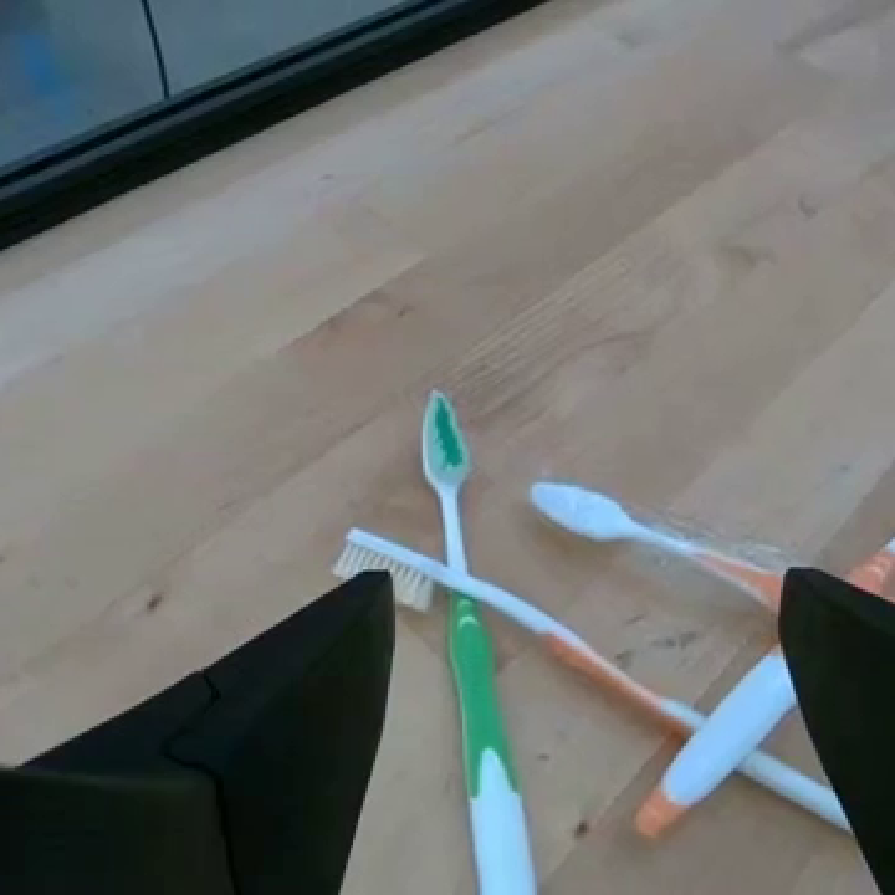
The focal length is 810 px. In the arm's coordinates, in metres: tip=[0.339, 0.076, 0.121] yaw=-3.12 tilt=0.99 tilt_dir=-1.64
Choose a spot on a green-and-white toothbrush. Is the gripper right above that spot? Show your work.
Green-and-white toothbrush: at (471, 660)
Where the gripper would land: (488, 807)
Gap right in the image ≈ -0.005 m
Gap up in the image ≈ 0.040 m
Image right, in the arm's axes = (cos(yaw), sin(yaw)) = (cos(-3.12), sin(-3.12)) = (-1.000, -0.022)
Image up, in the arm's axes = (-sin(yaw), cos(yaw)) = (0.022, -1.000)
Move = gap right × image right + gap up × image up = -0.005 × (-1.000, -0.022) + 0.040 × (0.022, -1.000) = (0.006, -0.040) m
Target = tip + move = (0.339, 0.076) + (0.006, -0.040) = (0.345, 0.036) m
Distance to move = √(0.006² + (-0.040)²) = 0.040 m
Lined up (within 0.02 m)? 0.040 ≥ 0.02, so no
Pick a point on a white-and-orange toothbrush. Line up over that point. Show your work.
White-and-orange toothbrush: at (759, 699)
Where the gripper would land: (488, 807)
Gap right in the image ≈ 0.074 m
Gap up in the image ≈ 0.028 m
Image right, in the arm's axes = (cos(yaw), sin(yaw)) = (cos(-3.12), sin(-3.12)) = (-1.000, -0.022)
Image up, in the arm's axes = (-sin(yaw), cos(yaw)) = (0.022, -1.000)
Move = gap right × image right + gap up × image up = 0.074 × (-1.000, -0.022) + 0.028 × (0.022, -1.000) = (-0.073, -0.030) m
Target = tip + move = (0.339, 0.076) + (-0.073, -0.030) = (0.266, 0.046) m
Distance to move = √((-0.073)² + (-0.030)²) = 0.079 m
Already lined up (within 0.02 m)? 0.079 ≥ 0.02, so no
